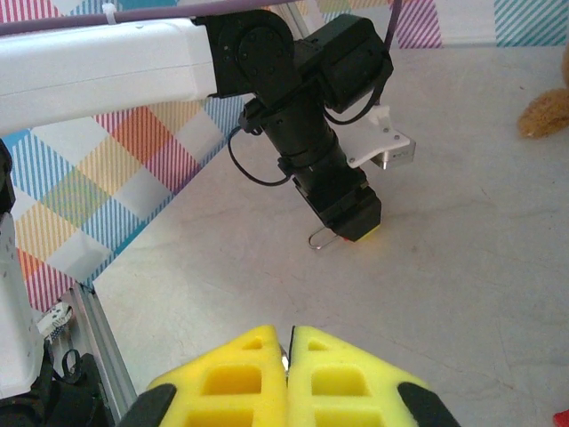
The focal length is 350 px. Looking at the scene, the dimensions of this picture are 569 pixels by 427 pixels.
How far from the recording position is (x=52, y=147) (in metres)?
0.604

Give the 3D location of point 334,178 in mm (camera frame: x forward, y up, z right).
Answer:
(355, 37, 55)

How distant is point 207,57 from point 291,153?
117 millimetres

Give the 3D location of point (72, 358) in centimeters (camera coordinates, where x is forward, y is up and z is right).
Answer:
(55.3, -23.0, -33.2)

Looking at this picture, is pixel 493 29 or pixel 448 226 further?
pixel 493 29

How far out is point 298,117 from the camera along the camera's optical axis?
0.994ft

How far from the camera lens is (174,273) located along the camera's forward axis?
1.851 feet

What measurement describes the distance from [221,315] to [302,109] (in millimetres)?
291

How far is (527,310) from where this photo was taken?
0.967 feet

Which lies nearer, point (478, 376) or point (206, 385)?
point (206, 385)

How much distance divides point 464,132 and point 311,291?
0.282 m

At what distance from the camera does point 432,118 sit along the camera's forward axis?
489 mm

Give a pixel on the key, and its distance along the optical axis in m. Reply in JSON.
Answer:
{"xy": [281, 358], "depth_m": 0.073}

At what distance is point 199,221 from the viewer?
62.0 centimetres

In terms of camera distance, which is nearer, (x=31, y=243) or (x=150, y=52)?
(x=150, y=52)

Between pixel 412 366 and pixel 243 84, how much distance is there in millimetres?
282

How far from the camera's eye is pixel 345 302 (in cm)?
38.4

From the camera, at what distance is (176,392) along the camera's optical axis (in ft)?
0.200
